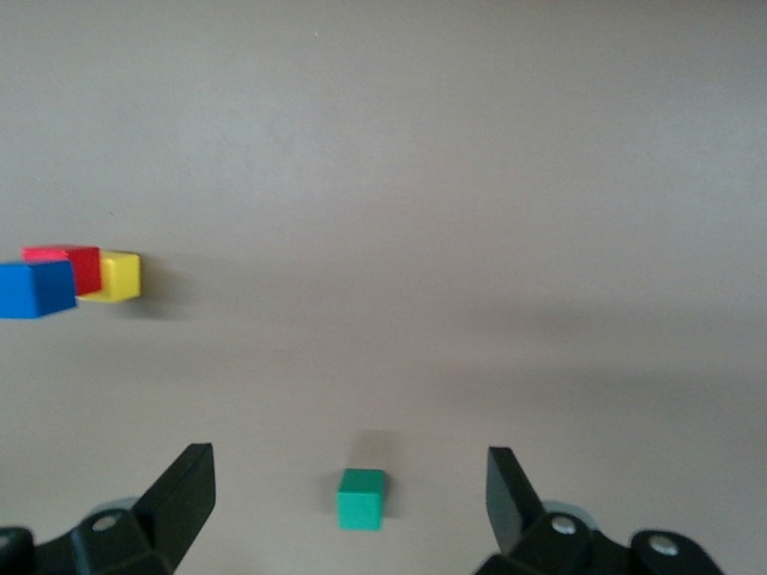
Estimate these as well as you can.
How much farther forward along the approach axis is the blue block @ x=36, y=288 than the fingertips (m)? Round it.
0.25 metres
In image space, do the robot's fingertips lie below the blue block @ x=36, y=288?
Yes
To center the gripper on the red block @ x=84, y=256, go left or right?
Left
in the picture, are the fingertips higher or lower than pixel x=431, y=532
Higher
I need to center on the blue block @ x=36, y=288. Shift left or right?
Left
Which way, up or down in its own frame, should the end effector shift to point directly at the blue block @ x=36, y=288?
Up
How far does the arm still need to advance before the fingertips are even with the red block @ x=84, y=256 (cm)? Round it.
33 centimetres
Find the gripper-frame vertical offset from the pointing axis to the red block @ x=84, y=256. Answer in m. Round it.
Up by 0.06 metres
